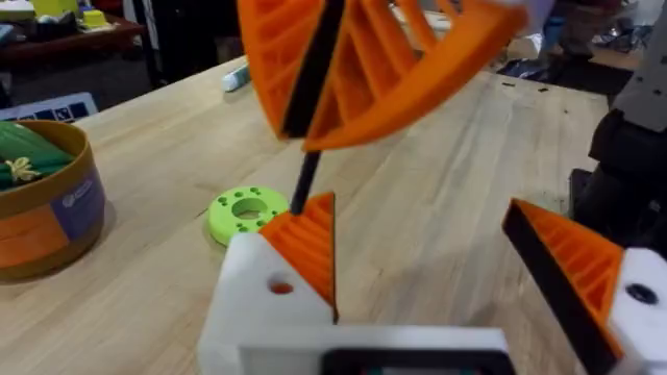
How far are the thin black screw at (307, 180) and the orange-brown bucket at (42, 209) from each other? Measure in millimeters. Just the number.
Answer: 296
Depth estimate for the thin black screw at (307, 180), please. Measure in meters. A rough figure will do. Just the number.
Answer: 0.13
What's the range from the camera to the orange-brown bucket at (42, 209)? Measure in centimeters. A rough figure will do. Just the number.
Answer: 31
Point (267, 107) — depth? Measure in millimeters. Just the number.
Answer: 135
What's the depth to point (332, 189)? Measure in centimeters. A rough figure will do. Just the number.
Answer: 48
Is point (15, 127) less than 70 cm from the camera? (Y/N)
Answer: Y
